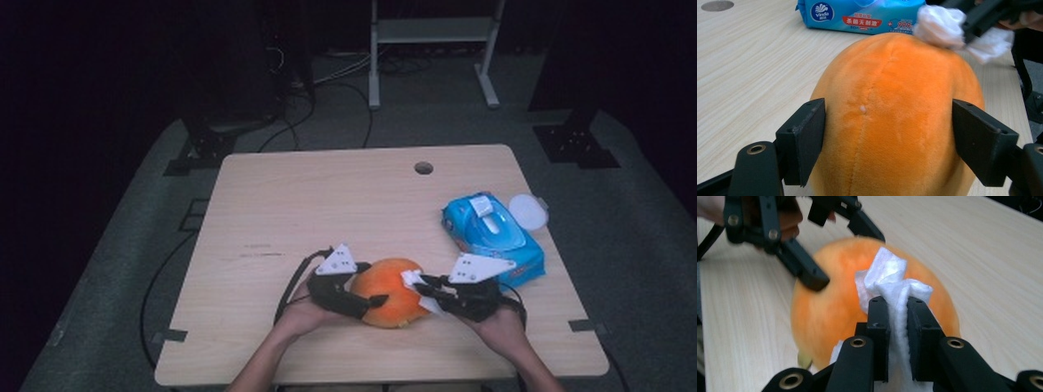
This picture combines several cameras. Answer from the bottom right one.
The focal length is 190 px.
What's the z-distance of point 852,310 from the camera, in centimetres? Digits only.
10.6
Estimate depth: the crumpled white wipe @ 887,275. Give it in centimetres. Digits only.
11.6
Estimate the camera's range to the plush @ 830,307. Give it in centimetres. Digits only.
11.0
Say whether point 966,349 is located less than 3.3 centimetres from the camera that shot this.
nope
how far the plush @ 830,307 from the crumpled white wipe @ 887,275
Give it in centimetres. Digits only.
3.8
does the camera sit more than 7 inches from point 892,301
nope
